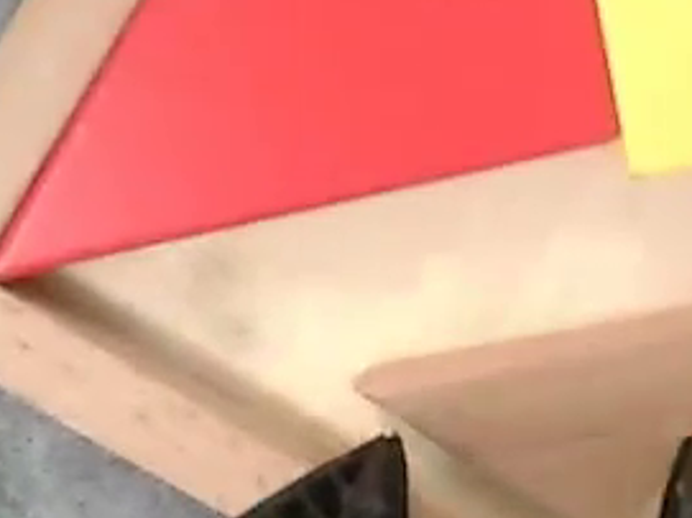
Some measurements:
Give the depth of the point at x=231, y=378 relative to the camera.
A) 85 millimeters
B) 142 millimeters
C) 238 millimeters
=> B) 142 millimeters
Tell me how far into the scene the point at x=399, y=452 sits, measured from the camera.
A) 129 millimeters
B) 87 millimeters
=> A) 129 millimeters
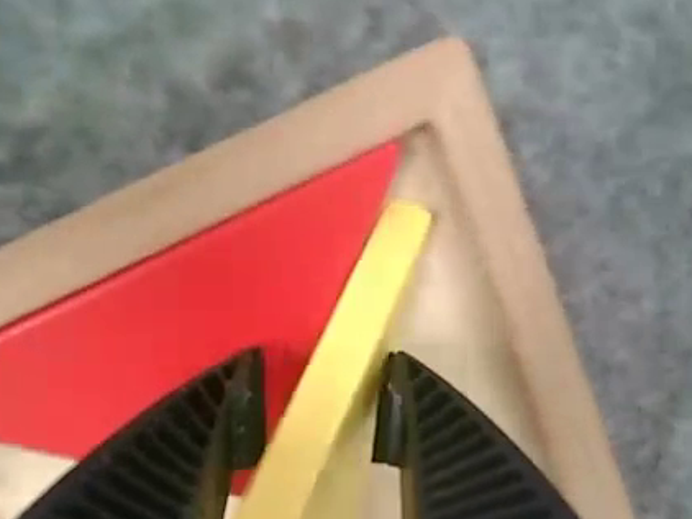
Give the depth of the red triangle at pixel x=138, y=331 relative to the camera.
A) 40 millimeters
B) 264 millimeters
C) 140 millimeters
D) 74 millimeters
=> C) 140 millimeters
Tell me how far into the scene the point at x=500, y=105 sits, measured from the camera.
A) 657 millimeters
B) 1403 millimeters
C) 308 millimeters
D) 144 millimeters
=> D) 144 millimeters
